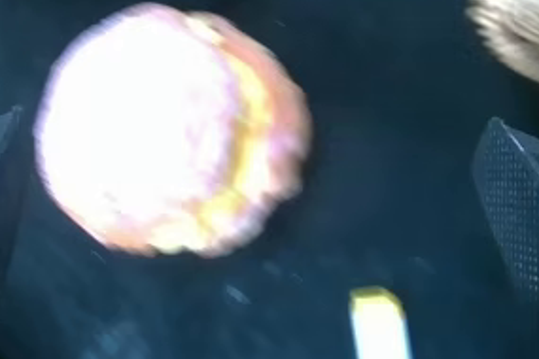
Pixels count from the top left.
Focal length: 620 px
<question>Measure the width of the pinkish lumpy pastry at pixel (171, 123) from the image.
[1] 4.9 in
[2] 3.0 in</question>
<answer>[2]</answer>
